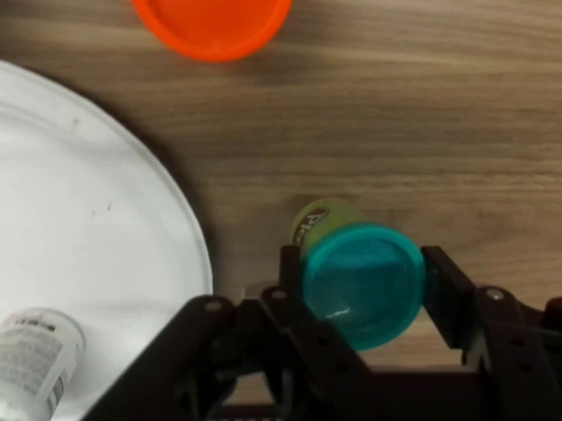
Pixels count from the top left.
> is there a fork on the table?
no
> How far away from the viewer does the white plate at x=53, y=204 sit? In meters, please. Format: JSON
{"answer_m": 0.212}
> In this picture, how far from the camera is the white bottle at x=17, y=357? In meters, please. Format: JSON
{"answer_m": 0.198}
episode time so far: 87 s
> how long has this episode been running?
87 s
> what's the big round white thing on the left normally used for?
serving food
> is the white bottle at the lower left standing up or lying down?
lying down
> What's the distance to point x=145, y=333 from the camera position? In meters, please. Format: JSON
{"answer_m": 0.245}
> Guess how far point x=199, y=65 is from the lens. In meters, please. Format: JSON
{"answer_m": 0.192}
